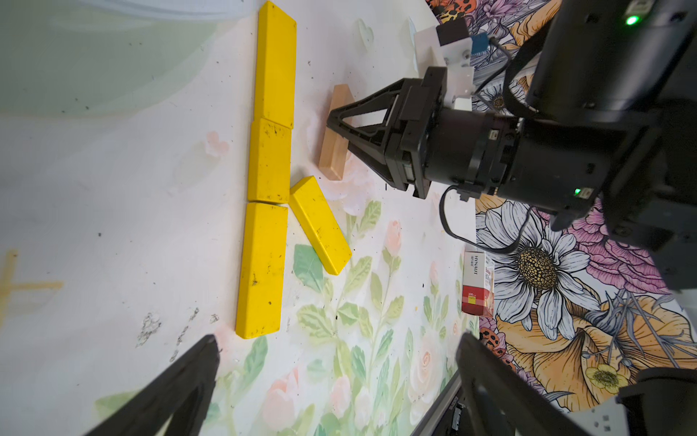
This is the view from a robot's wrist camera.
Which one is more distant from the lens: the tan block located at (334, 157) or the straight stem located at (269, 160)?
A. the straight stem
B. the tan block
B
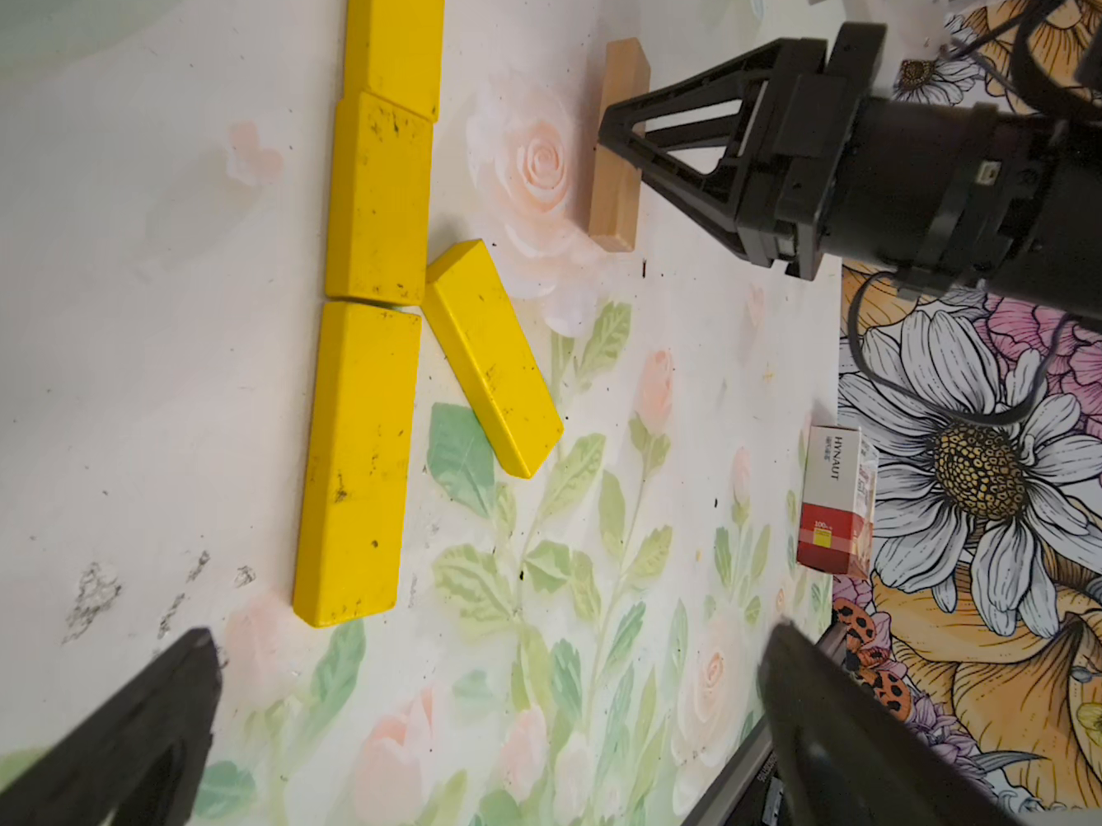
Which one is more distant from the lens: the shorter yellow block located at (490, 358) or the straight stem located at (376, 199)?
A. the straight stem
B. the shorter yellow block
B
